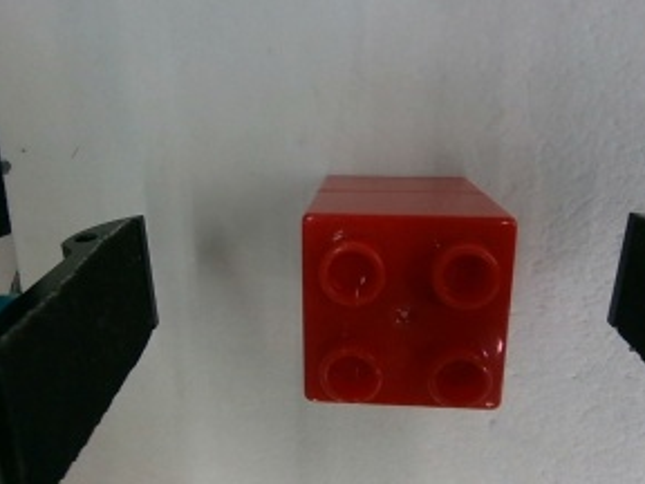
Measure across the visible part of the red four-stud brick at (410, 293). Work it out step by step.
True span ≈ 2.9 cm
Endpoints: (303, 293), (509, 293)
Span in pixels = 509 - 303 = 206 px
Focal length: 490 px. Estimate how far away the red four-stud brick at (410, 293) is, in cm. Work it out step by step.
Depth = focal length · true span / span in pixels = 490 · 2.9 / 206 = 6.9 cm
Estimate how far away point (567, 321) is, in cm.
11.8
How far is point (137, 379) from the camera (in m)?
0.130
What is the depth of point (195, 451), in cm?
13.4
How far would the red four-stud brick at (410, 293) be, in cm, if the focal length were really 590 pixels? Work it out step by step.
Depth = focal length · true span / span in pixels = 590 · 2.9 / 206 = 8.3 cm
